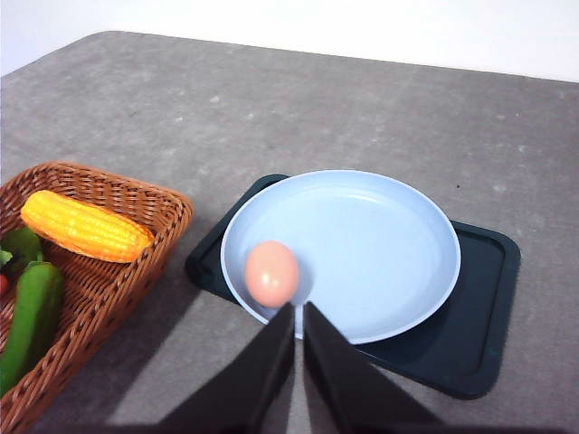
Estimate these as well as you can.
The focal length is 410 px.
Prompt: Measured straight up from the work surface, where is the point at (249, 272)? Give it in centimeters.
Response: approximately 4.0 cm

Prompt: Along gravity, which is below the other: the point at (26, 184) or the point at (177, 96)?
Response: the point at (177, 96)

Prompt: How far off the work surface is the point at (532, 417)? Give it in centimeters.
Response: approximately 0.0 cm

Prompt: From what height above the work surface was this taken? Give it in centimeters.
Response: approximately 28.7 cm

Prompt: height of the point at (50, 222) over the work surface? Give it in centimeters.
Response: approximately 5.2 cm

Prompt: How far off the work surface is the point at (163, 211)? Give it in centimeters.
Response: approximately 5.0 cm

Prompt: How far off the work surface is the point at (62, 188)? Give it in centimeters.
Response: approximately 4.3 cm

